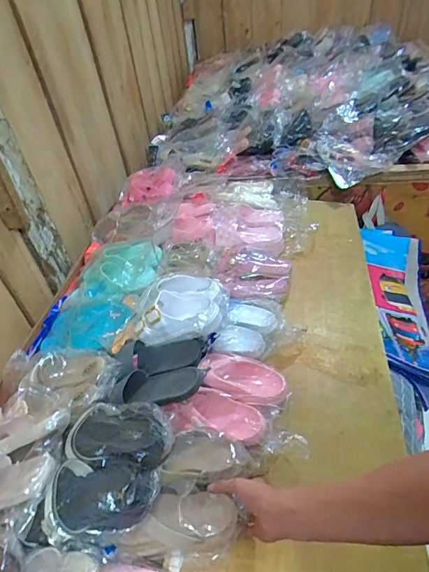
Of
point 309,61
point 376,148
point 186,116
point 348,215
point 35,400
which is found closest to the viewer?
point 35,400

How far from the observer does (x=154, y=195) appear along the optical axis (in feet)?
4.049

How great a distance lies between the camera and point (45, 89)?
1084mm

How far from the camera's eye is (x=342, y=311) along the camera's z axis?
3.236ft

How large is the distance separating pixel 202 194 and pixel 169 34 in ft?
4.409

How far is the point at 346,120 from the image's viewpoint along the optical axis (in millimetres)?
1520

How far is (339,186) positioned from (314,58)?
1.177 metres

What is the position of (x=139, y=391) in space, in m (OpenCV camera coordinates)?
(-0.151, 0.211, 0.804)

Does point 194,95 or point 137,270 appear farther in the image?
point 194,95

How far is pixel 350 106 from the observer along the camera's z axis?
165.6 centimetres

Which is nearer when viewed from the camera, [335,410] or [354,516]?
[354,516]

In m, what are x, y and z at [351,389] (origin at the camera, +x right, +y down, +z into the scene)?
(0.284, 0.213, 0.829)

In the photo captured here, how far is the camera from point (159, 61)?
197.9cm

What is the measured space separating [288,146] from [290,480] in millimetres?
1155

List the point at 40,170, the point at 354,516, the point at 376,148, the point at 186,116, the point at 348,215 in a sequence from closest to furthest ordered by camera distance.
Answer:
the point at 354,516
the point at 40,170
the point at 348,215
the point at 376,148
the point at 186,116

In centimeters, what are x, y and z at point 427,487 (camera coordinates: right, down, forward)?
(21.7, 20.6, 40.8)

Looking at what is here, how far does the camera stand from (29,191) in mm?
980

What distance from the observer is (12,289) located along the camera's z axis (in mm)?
994

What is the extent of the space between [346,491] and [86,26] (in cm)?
145.2

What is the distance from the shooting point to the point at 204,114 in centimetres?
173.7

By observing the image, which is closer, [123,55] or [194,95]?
[123,55]

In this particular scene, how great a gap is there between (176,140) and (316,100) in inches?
25.39

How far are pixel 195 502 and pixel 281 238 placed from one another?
0.733m
